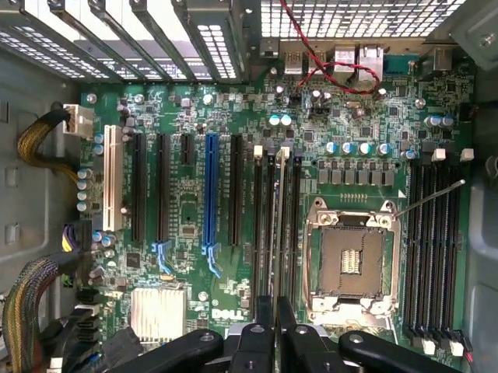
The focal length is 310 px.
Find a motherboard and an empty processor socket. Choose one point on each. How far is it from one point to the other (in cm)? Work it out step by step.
Motherboard: at (187, 226), depth ≈ 25.8 cm
Empty processor socket: at (351, 260), depth ≈ 25.0 cm
Difference in the image plane ≈ 13.8 cm
Depth difference = 25.8 - 25.0 = 0.8 cm
Straight-line distance = sqrt(difference in the image plane^2 + depth difference^2) = sqrt(13.8^2 + 0.8^2) = 13.8 cm
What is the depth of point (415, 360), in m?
0.083
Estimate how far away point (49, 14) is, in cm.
15.6
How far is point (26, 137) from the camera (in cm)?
19.2
